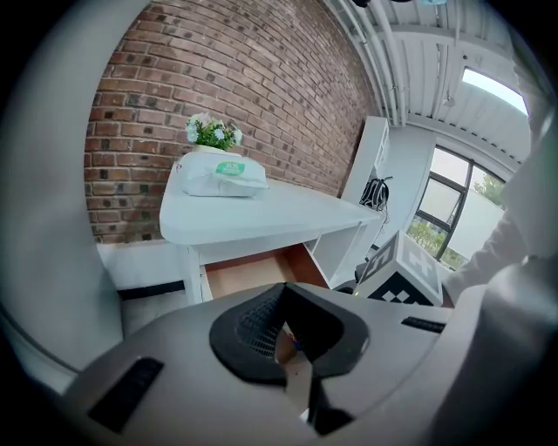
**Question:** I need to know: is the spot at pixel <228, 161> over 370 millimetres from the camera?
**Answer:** No.

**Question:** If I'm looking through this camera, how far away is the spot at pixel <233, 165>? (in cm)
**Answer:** Approx. 15.1 centimetres.

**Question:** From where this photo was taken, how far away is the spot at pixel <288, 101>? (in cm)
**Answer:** Approx. 63.5 centimetres.

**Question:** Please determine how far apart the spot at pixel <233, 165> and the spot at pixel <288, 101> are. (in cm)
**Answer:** Approx. 82.8 centimetres.

